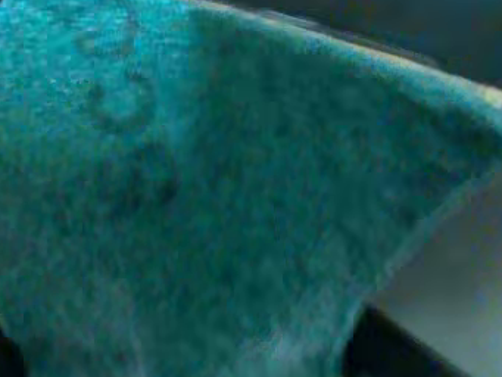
The green sponge at pixel 203,184 is located 39 mm from the end effector's fingertips.
